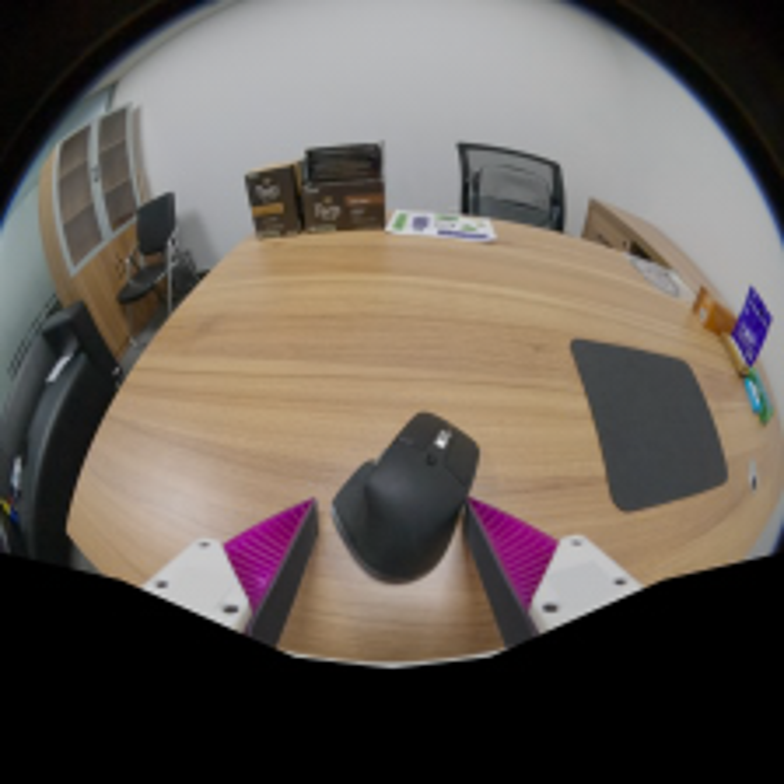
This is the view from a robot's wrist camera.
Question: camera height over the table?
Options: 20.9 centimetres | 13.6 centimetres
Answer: 20.9 centimetres

